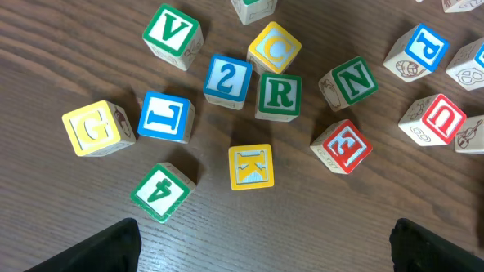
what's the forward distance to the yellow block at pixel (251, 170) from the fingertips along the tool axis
9 cm more.
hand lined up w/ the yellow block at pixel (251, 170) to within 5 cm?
Yep
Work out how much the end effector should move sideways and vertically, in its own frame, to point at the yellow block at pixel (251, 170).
You'd move 1 cm to the left and 3 cm down.
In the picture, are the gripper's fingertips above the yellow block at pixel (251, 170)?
Nope.
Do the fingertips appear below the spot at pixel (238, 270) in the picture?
Nope.
